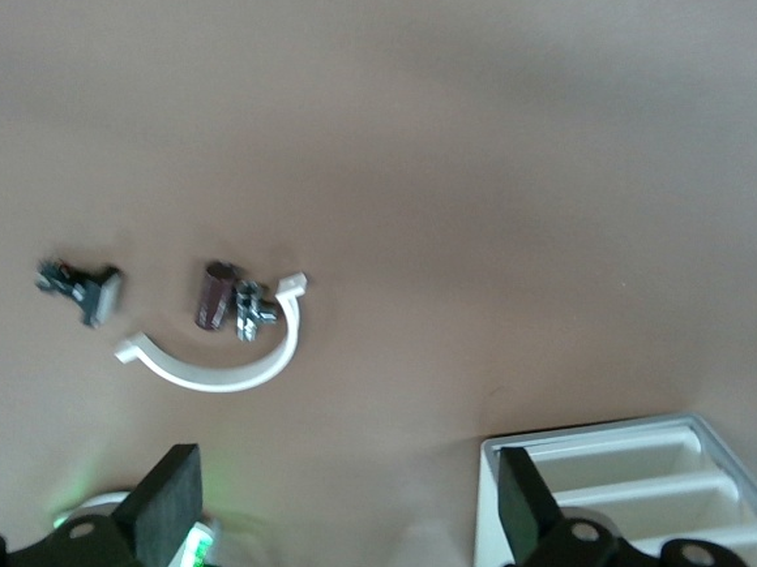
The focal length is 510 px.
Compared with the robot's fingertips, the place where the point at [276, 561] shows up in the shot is lower.
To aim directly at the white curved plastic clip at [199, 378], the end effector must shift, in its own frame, down.
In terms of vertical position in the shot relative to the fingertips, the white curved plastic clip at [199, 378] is further up.
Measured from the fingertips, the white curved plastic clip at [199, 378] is 0.395 m away.
